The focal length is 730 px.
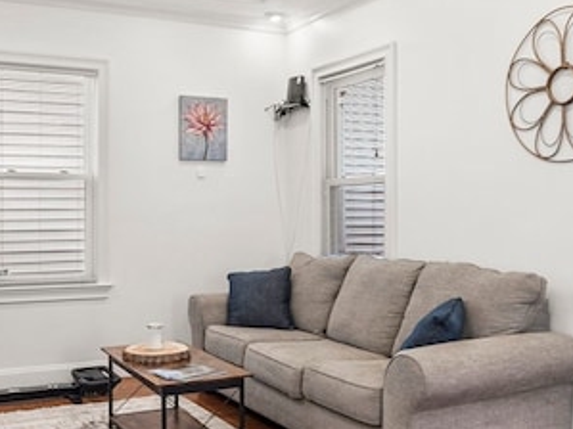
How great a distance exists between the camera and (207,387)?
333 cm

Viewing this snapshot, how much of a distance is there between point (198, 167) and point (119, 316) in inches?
49.8

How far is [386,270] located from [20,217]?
2.51m

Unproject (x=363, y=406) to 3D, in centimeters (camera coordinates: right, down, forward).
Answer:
(33, 85, 323)

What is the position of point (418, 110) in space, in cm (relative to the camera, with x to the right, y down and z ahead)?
(80, -64, 453)

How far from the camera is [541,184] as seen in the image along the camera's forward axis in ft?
12.2

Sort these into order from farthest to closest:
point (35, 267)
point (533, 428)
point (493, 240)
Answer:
point (35, 267), point (493, 240), point (533, 428)

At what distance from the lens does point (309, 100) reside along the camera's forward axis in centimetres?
557

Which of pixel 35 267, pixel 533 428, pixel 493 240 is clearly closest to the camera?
pixel 533 428

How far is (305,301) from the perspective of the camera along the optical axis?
15.8 feet

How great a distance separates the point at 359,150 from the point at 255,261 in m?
1.21

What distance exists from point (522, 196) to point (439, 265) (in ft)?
1.83

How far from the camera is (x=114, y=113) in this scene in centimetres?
520

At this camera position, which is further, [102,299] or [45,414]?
[102,299]

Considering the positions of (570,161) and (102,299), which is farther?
(102,299)

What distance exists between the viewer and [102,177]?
5.14 metres

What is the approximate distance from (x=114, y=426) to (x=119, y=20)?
288cm

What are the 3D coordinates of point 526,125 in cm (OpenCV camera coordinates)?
(121, -45, 382)

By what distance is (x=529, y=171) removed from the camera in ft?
12.4

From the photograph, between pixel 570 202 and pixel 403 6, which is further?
pixel 403 6

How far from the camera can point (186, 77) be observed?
5.51 meters

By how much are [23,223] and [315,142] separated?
2.20 m

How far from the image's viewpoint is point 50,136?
504 centimetres
